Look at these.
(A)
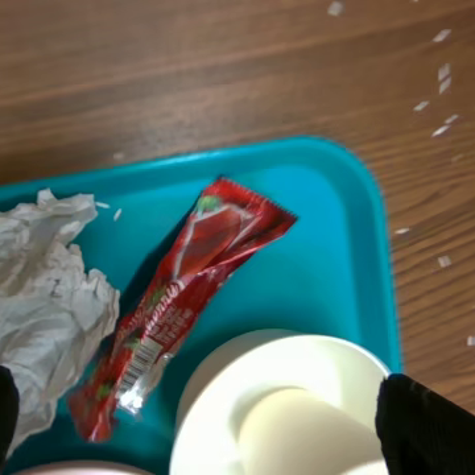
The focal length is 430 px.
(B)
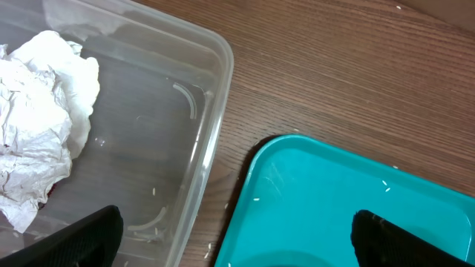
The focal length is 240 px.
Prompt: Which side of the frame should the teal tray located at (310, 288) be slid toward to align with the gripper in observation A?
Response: Left

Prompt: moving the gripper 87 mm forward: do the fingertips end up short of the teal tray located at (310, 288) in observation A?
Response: Yes

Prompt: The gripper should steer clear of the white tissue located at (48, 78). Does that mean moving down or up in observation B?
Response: Down

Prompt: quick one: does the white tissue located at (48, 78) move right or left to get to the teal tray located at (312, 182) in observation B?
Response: Right

